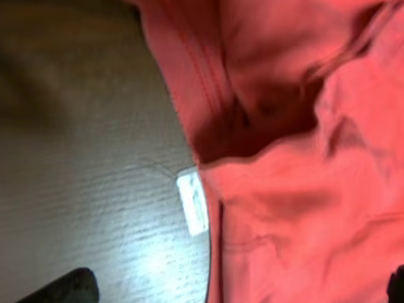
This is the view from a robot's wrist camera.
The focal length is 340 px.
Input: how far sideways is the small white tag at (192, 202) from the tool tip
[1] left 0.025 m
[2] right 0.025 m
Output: [1] left 0.025 m
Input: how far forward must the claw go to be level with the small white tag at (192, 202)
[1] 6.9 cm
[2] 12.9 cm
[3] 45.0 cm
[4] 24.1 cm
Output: [1] 6.9 cm
